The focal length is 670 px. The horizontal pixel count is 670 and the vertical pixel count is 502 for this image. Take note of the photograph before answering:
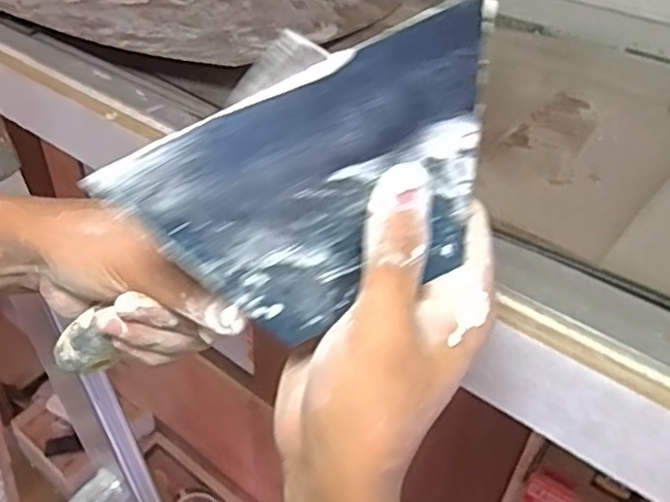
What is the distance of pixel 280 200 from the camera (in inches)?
9.49

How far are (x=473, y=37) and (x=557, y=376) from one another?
0.866ft

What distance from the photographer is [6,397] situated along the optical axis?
2.542 m

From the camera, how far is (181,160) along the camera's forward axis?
0.731 ft

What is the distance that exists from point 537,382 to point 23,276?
31.9 centimetres

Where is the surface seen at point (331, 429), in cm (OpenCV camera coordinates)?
(-0.2, 6.7, 25.7)

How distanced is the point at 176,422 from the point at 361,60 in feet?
7.253

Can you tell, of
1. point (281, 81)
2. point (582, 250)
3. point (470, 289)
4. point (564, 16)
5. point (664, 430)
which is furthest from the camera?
point (564, 16)

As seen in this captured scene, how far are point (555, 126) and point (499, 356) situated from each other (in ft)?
0.950

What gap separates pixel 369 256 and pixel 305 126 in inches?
2.12

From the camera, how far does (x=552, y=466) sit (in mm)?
1217

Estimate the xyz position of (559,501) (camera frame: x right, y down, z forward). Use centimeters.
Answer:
(37.1, 41.8, 118.8)

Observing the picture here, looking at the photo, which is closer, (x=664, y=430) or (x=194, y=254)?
(x=194, y=254)

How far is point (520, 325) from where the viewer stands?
43.7cm

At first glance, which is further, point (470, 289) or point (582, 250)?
point (582, 250)

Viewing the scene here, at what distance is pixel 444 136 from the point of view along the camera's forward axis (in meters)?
0.251

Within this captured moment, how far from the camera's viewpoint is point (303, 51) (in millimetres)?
212

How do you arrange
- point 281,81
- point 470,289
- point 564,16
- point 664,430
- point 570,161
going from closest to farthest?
1. point 281,81
2. point 470,289
3. point 664,430
4. point 570,161
5. point 564,16

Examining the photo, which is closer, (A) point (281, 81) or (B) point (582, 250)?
(A) point (281, 81)

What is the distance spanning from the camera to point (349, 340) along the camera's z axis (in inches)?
9.91

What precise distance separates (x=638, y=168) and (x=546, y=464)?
760 mm

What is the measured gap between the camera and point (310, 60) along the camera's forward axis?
0.715ft

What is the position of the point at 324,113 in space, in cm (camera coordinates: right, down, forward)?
(-0.4, -4.8, 23.3)
